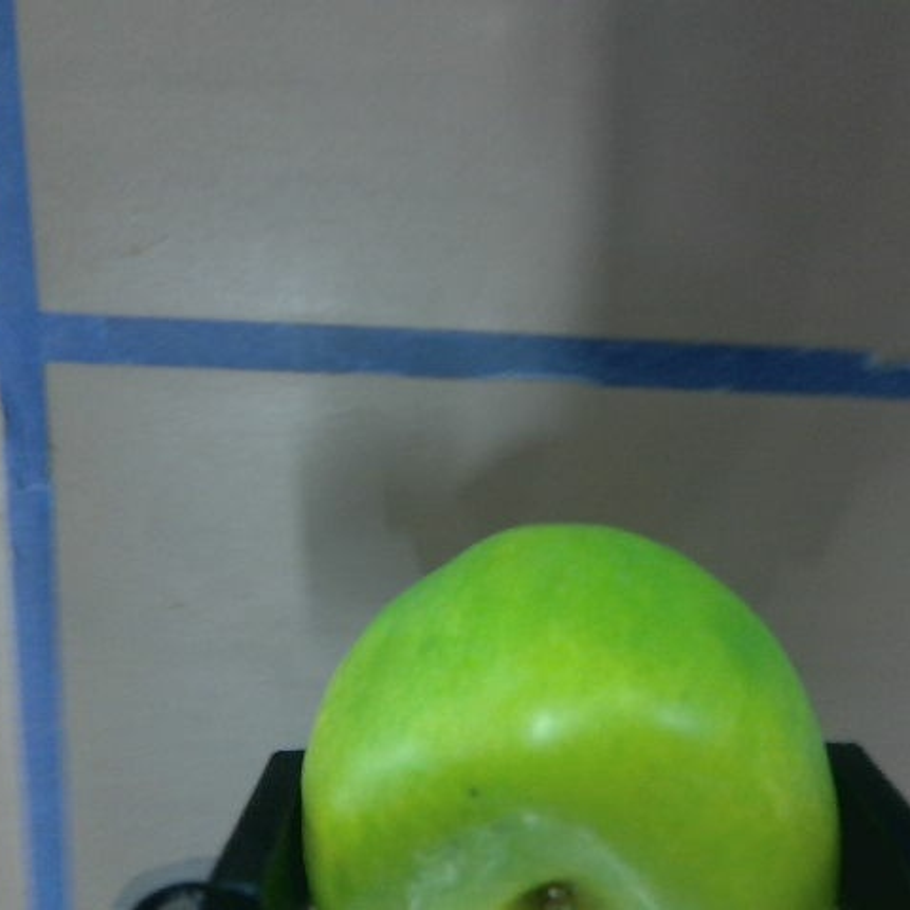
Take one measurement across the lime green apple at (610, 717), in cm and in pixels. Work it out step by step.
Physical size ≈ 7.3 cm
Opposite edges: (317, 717), (814, 717)
Size in pixels = 814 - 317 = 497 px
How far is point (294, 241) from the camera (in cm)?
17.5
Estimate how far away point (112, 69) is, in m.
0.165
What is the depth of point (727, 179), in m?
0.173
